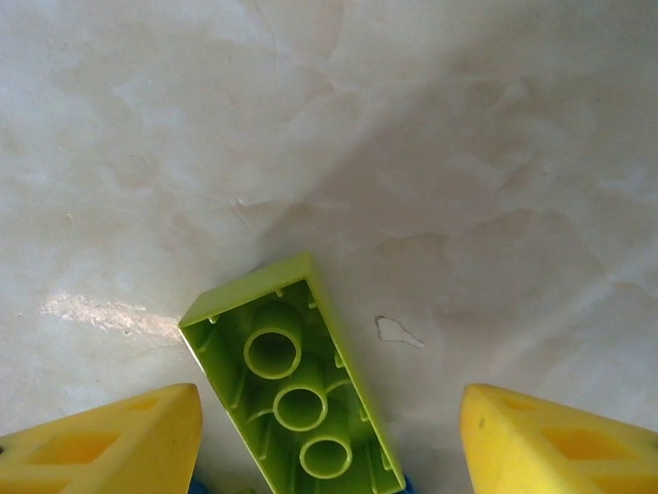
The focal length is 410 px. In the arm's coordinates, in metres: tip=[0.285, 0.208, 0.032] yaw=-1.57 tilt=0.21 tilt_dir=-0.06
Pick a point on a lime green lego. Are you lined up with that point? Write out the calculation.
Lime green lego: at (298, 391)
Going straight down, the gripper lands at: (330, 379)
Gap right in the image ≈ -0.009 m
Gap up in the image ≈ -0.006 m
Image right, in the arm's axes = (cos(yaw), sin(yaw)) = (cos(-1.57), sin(-1.57)) = (0.001, -1.000)
Image up, in the arm's axes = (-sin(yaw), cos(yaw)) = (1.000, 0.001)
Move = gap right × image right + gap up × image up = -0.009 × (0.001, -1.000) + (-0.006) × (1.000, 0.001) = (-0.006, 0.009) m
Target = tip + move = (0.285, 0.208) + (-0.006, 0.009) = (0.279, 0.217) m
Length of the move = √((-0.006)² + 0.009²) = 0.011 m
Lined up (within 0.02 m)? 0.011 < 0.02, so yes
